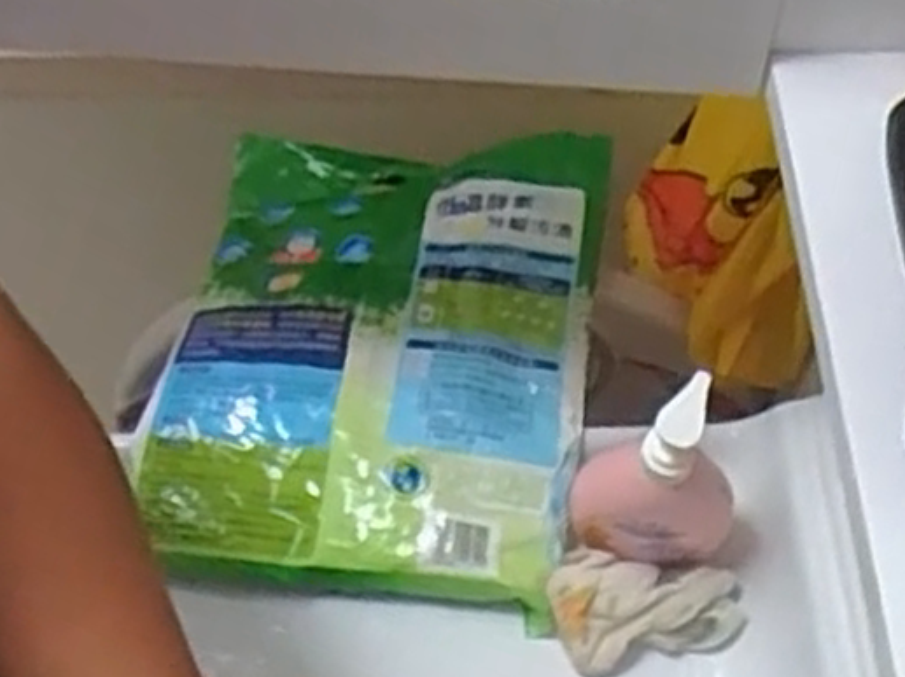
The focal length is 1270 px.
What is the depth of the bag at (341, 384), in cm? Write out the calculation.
Edges: (529, 136), (529, 636)
Physical span: about 31.3 cm
Span in the image = 636 - 136 = 500 px
Depth = focal length * physical span / span in the image = 1270 * 31.3 / 500 = 79.5 cm
